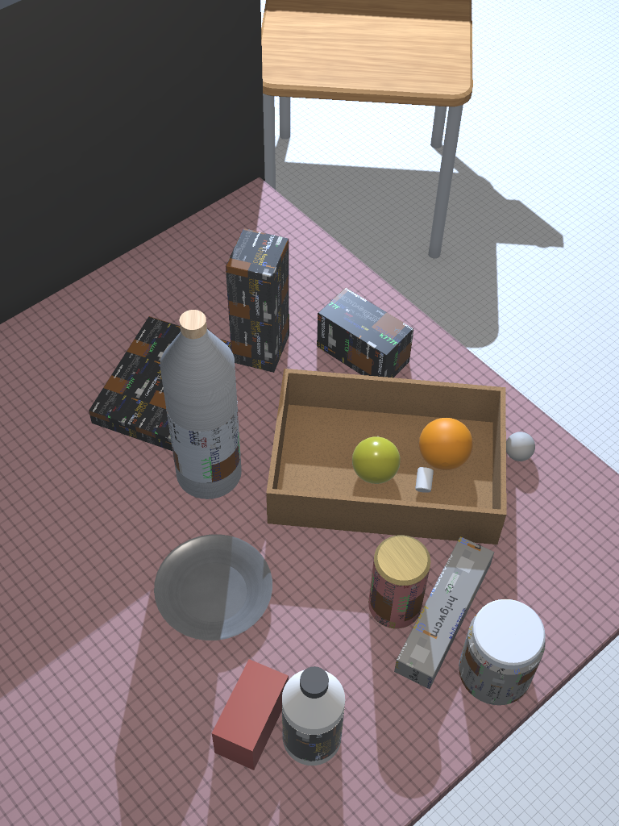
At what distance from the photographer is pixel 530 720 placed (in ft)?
6.381

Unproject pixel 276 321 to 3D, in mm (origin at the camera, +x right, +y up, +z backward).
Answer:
(-45, 126, -1550)

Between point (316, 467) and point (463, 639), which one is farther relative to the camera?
point (316, 467)

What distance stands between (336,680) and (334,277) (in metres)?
0.712

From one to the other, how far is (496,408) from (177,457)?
17.27 inches

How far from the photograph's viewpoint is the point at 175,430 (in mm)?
1387

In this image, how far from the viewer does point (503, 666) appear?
124.4 cm

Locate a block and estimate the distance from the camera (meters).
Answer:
(250, 715), 1.253 meters

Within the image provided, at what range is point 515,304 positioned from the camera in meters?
2.511

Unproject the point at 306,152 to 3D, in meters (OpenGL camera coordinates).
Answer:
(-0.007, 0.647, -2.799)

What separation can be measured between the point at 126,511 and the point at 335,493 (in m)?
0.276

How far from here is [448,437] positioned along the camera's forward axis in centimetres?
146.7

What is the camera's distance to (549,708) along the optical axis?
6.425 feet

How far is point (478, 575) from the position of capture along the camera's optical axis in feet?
4.558

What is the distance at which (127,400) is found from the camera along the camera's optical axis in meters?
1.546

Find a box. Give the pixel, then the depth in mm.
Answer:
(259,298), 1498 mm

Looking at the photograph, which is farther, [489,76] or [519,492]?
[489,76]

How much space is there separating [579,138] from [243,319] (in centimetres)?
161.8
